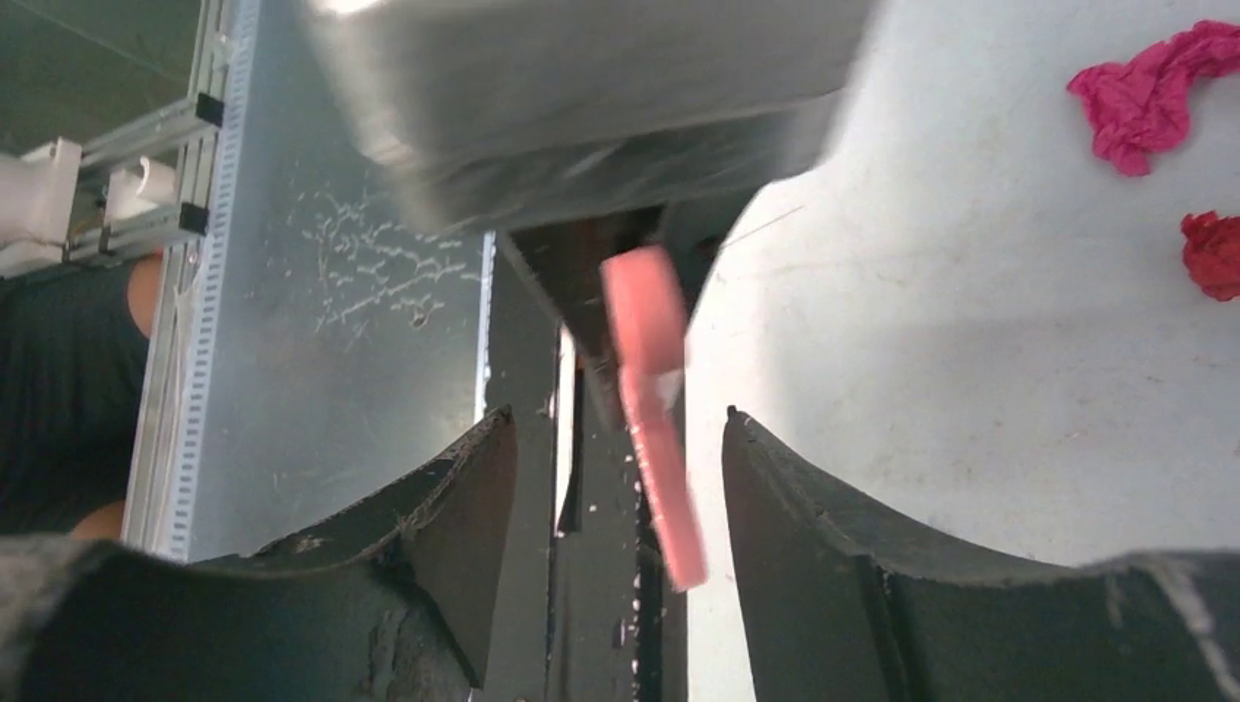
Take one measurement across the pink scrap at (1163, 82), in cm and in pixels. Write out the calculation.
True size ≈ 4.4 cm
Edges: (1149, 49), (1186, 136)
Size in the image = √((1186 - 1149)² + (136 - 49)²) = 95 px
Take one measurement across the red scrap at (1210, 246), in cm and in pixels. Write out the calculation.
True size ≈ 3.4 cm
Edges: (1210, 212), (1210, 296)
Size in the image = 296 - 212 = 84 px
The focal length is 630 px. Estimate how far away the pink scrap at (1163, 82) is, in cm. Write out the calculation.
Depth = focal length × true size / size in the image = 630 × 4.4 / 95 = 29.2 cm
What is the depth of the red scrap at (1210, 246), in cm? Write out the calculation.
Depth = focal length × true size / size in the image = 630 × 3.4 / 84 = 25.5 cm
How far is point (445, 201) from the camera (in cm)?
9.9
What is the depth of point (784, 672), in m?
0.088
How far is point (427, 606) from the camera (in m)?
0.078
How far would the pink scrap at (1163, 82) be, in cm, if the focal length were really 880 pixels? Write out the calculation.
Depth = focal length × true size / size in the image = 880 × 4.4 / 95 = 40.8 cm
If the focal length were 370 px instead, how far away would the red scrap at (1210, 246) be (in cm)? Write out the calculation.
Depth = focal length × true size / size in the image = 370 × 3.4 / 84 = 15.0 cm
